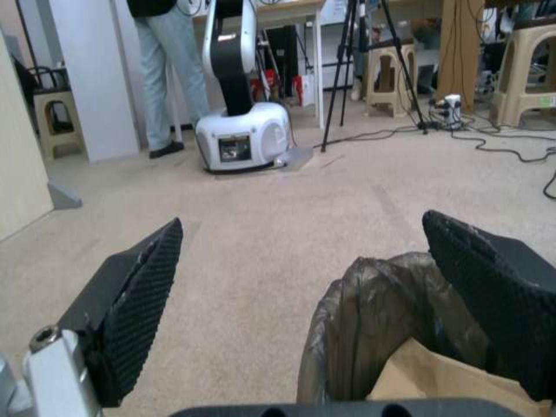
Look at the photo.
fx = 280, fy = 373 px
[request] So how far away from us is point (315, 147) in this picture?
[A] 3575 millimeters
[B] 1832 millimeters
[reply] B
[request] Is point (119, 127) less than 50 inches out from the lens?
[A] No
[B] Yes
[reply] A
